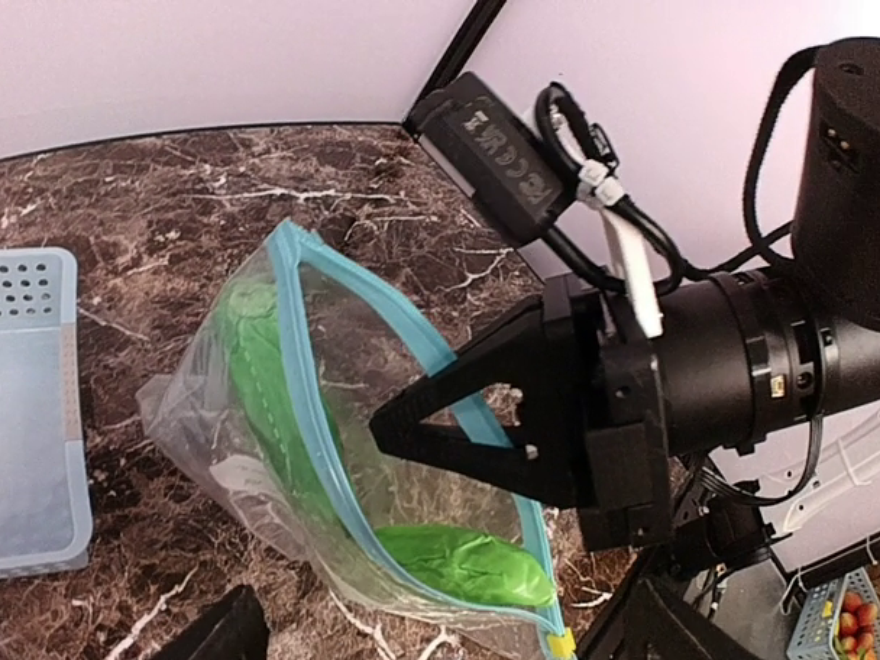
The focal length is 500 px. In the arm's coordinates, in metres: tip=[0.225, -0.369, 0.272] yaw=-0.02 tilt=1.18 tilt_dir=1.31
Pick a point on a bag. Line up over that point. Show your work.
Bag: pixel (269, 430)
Spot straight below the gripper: (247, 655)
Gap right in the picture ≈ -0.032 m, after correcting for the viewing angle (in raw pixels, the point is right of the landing spot)
Gap up in the picture ≈ 0.069 m
Picture right, in the arm's axes = (cos(yaw), sin(yaw)) = (cos(-0.02), sin(-0.02)) = (1.000, -0.020)
Picture up, in the arm's axes = (-sin(yaw), cos(yaw)) = (0.020, 1.000)
Move = gap right × picture right + gap up × picture up = -0.032 × (1.000, -0.020) + 0.069 × (0.020, 1.000) = (-0.031, 0.070) m
New position = tip + move = (0.225, -0.369) + (-0.031, 0.070) = (0.194, -0.299) m
Length of the move = √((-0.031)² + 0.070²) = 0.077 m
Lined up before moving (within 0.02 m)? 0.077 ≥ 0.02, so no
